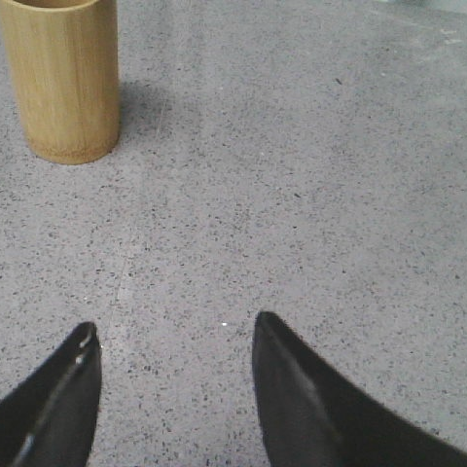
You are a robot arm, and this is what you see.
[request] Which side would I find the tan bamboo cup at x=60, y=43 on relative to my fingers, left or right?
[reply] left
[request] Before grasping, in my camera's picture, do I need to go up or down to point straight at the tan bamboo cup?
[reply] up
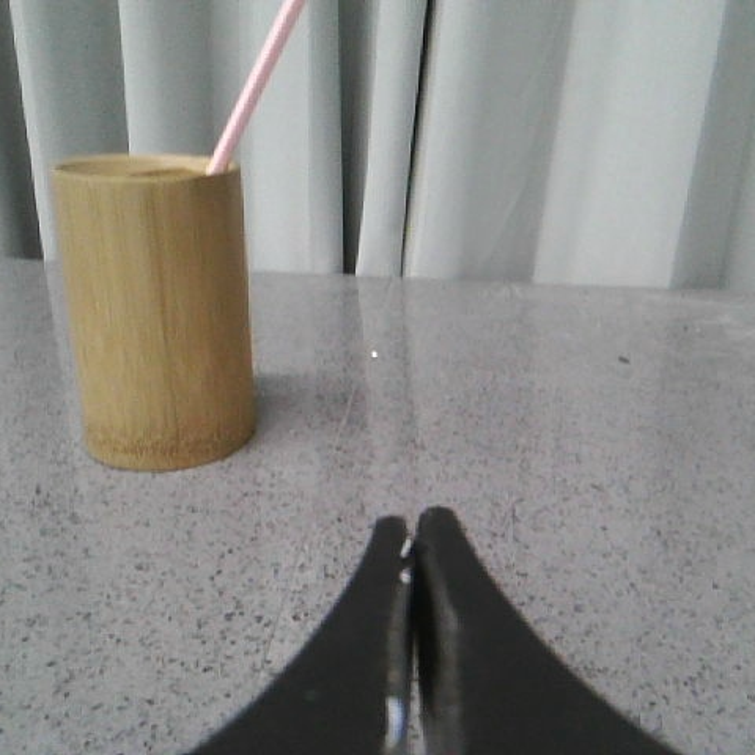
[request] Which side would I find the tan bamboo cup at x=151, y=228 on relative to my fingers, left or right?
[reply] left
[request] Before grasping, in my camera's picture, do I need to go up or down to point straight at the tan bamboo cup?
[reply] up
